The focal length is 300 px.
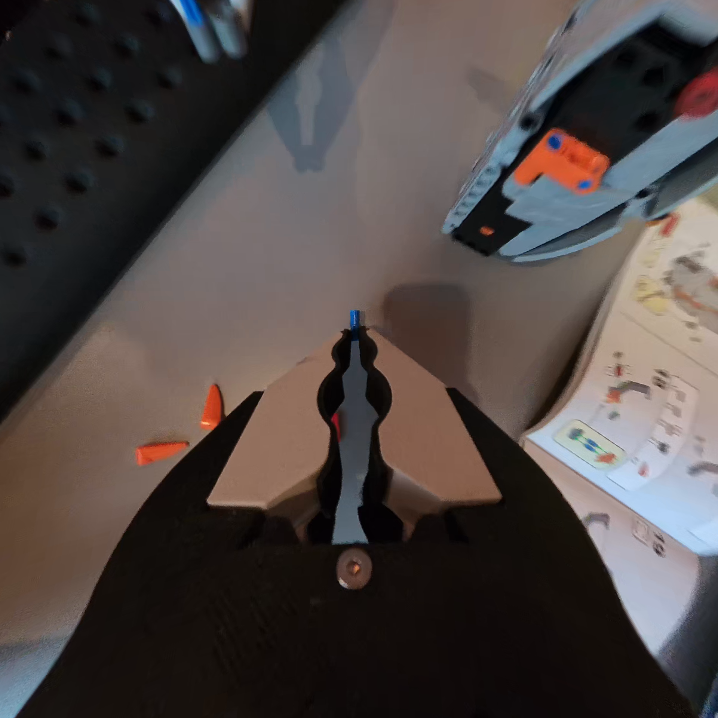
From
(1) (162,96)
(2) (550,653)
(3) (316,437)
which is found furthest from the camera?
(1) (162,96)

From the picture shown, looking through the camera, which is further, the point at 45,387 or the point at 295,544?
the point at 45,387

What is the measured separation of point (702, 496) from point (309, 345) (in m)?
0.223

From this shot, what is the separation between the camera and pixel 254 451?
0.075m

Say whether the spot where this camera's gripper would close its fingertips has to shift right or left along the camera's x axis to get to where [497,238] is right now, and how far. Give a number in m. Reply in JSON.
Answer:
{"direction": "right", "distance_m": 0.073}

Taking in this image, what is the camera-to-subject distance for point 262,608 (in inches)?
1.80

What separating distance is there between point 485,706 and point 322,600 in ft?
0.079

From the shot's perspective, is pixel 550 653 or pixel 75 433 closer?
pixel 550 653

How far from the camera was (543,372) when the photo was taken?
0.575 ft

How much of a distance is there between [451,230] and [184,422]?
17.8 centimetres

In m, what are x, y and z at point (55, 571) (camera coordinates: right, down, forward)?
(-0.152, 0.106, 0.151)

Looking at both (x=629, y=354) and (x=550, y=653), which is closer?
(x=550, y=653)

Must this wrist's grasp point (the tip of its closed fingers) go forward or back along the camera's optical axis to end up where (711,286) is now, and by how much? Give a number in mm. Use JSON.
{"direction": "forward", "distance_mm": 28}

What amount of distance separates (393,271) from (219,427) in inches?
4.96

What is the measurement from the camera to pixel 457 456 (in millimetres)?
74

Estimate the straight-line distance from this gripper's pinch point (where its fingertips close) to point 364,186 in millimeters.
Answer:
87

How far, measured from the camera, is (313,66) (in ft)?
0.562

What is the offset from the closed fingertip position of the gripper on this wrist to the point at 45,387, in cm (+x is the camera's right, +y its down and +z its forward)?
(-15.9, 2.8, 0.1)

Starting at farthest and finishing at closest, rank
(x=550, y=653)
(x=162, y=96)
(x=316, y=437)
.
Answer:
1. (x=162, y=96)
2. (x=316, y=437)
3. (x=550, y=653)

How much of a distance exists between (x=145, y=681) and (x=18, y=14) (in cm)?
35.4

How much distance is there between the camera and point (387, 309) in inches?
6.70

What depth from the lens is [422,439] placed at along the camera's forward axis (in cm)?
7.9

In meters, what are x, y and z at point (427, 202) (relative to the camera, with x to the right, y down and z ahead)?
(0.040, -0.090, 0.174)

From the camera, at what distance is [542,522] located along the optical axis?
6.0 centimetres

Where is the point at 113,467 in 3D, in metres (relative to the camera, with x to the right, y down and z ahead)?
(-0.127, 0.056, 0.155)

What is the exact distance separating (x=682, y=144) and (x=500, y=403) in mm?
124

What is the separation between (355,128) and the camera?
0.565 ft
